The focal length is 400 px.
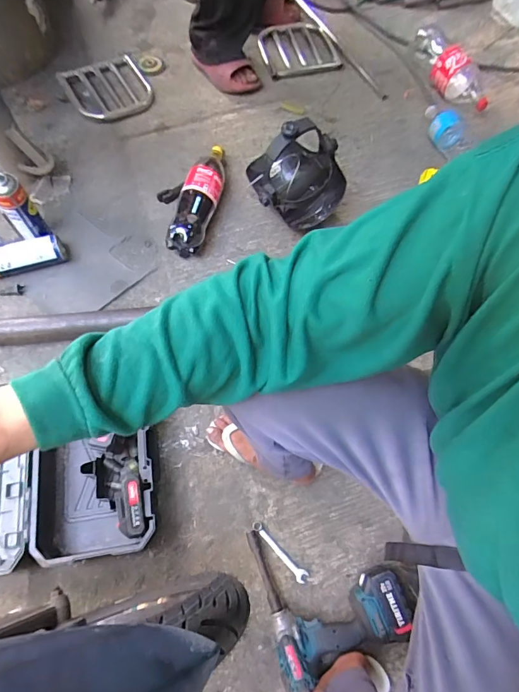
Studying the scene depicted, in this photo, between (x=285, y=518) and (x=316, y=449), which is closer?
(x=316, y=449)

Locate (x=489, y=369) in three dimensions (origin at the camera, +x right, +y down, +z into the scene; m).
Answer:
(0.152, 0.016, 0.265)

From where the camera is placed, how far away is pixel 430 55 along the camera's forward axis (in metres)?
1.32

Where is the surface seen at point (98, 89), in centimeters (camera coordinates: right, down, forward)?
(-49.9, -78.7, 135.7)

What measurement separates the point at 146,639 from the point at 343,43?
5.730ft

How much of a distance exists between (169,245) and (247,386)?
0.76 m

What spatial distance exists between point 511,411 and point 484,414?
0.03 metres

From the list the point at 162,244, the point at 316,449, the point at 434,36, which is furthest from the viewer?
the point at 434,36

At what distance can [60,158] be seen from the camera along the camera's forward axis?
1.24 metres

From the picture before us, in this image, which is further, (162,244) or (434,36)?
(434,36)

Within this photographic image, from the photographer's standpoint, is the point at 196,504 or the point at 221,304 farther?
the point at 196,504

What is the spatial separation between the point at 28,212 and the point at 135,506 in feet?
2.38

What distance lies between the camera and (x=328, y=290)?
0.30 m

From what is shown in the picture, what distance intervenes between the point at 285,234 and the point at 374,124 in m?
0.50

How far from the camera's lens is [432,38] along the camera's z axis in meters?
1.30

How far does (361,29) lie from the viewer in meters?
1.52

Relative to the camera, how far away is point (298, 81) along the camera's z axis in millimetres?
1375

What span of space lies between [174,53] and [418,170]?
0.89m

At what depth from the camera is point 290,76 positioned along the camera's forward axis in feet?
4.51

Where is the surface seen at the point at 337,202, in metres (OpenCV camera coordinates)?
(0.203, -0.365, 1.093)

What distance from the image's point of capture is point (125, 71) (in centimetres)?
140.4

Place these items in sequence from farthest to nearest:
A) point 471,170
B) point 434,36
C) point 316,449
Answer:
point 434,36 → point 316,449 → point 471,170

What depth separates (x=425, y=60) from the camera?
4.422 ft
